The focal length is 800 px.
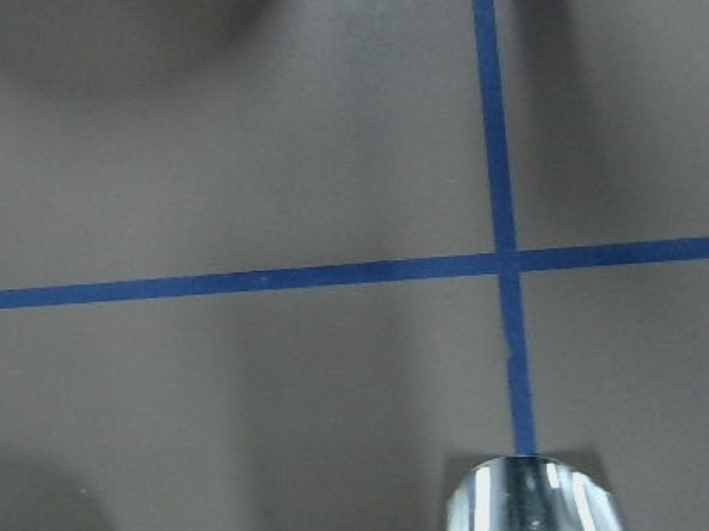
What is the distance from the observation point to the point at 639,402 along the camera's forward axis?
378 millimetres

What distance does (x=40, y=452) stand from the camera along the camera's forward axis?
413mm

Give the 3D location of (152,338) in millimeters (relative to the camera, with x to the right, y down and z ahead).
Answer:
(-104, 38, 407)

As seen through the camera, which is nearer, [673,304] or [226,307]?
[673,304]

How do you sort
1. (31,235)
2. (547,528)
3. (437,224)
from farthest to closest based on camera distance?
1. (31,235)
2. (437,224)
3. (547,528)

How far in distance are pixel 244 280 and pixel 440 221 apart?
10.2 cm

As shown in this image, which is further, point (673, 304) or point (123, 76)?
point (123, 76)

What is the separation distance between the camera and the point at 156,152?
1.340 feet

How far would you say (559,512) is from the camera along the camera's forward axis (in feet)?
1.20

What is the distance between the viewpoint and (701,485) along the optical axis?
375 millimetres

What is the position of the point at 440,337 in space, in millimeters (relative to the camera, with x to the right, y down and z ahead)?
(41, 34, 389)

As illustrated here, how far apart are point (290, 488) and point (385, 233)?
134mm

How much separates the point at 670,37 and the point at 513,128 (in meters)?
0.08

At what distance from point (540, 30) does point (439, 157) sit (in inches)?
3.06

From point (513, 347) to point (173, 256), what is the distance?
0.572 feet

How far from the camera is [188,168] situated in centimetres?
40.6

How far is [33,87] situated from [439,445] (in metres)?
0.28

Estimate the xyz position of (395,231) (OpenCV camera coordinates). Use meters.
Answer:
(0.020, -0.017, 0.393)

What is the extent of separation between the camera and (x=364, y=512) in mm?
392

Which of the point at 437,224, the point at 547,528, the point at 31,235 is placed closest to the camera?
the point at 547,528

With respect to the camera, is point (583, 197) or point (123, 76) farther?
point (123, 76)

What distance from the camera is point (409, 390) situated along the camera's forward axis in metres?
0.39

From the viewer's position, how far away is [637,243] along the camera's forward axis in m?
0.38
